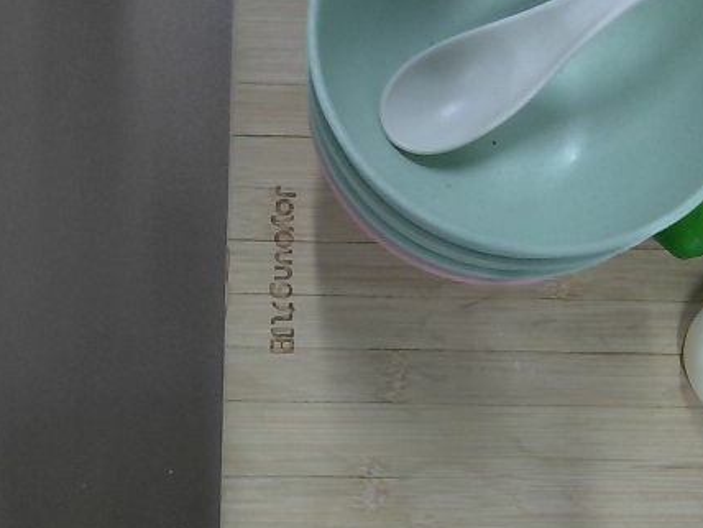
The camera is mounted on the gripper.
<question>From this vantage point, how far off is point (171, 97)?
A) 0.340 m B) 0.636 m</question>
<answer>A</answer>
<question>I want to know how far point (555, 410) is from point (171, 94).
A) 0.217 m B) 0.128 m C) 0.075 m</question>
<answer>A</answer>
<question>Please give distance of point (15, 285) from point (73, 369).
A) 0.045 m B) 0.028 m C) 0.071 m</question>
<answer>A</answer>
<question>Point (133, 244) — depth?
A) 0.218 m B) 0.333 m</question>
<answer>B</answer>
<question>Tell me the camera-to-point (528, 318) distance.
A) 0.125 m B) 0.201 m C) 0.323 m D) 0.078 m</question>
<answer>C</answer>
